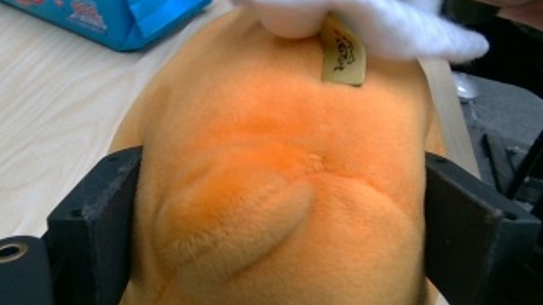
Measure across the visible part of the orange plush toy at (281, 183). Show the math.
Actual size ~ 6.0 cm
Edge pixels: (139, 179), (424, 188)
Size in pixels = sqrt((424 - 139)**2 + (188 - 179)**2) = 285 px
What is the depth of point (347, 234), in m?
0.07
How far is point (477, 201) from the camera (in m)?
0.07
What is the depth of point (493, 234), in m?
0.07
